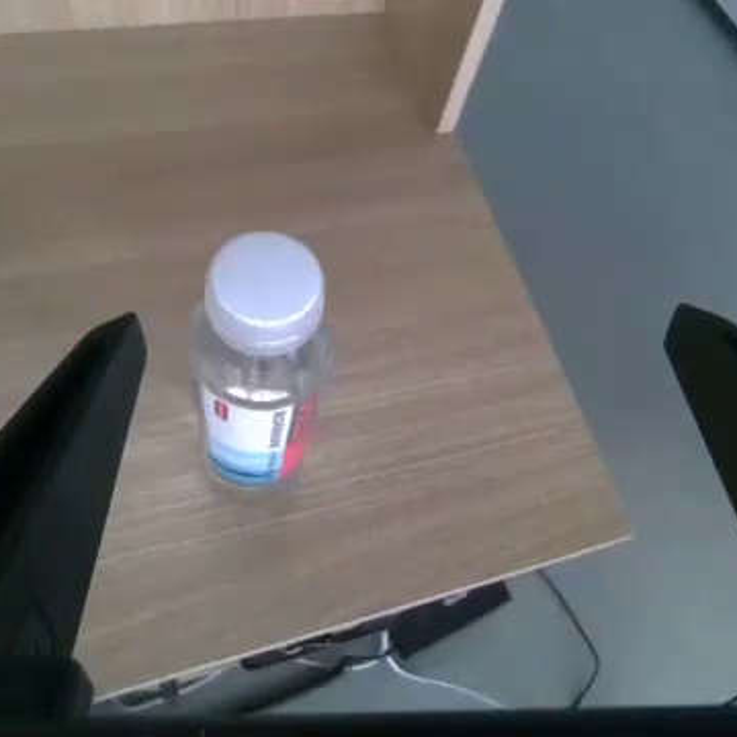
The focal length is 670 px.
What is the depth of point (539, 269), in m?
1.499
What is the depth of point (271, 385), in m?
0.243
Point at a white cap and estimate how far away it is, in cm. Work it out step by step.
Position in the image: (263, 299)
Edges: (264, 232), (264, 355)
Span in pixels = 355 - 232 = 123 px
True span ≈ 4.2 cm
Depth = focal length × true span / span in pixels = 670 × 4.2 / 123 = 22.9 cm
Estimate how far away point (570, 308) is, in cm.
147.2
